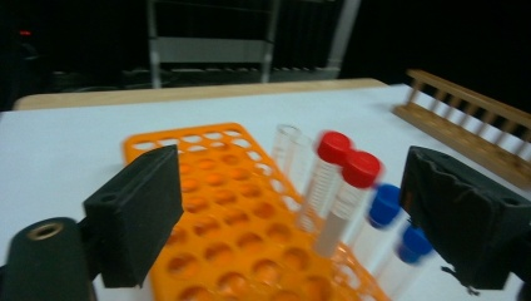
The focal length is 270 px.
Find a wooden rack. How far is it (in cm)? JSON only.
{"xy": [507, 163], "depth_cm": 40.2}
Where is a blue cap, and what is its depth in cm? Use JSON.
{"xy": [383, 211], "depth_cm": 13.2}
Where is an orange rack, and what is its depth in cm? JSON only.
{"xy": [238, 255], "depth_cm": 17.3}
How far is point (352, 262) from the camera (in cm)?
18.2
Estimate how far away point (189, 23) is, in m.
1.814
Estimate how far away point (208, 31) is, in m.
1.901
